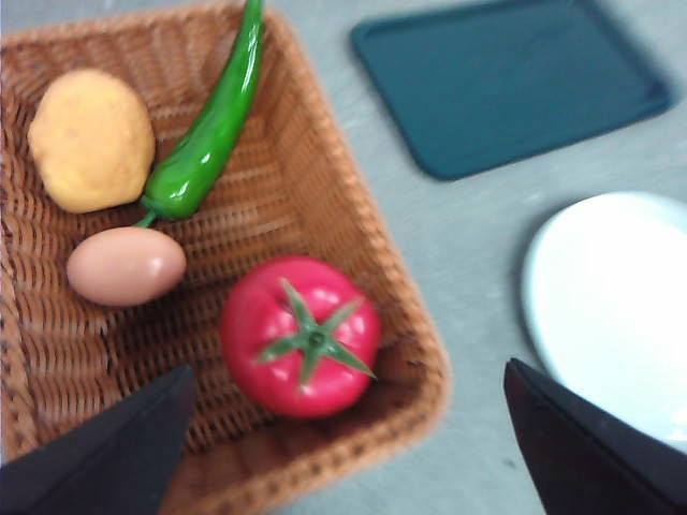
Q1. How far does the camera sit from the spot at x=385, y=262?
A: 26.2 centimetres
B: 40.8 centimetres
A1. A

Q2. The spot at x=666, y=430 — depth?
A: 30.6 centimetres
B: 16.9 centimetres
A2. A

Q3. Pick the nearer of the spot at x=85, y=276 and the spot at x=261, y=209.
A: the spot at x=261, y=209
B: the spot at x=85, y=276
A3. B

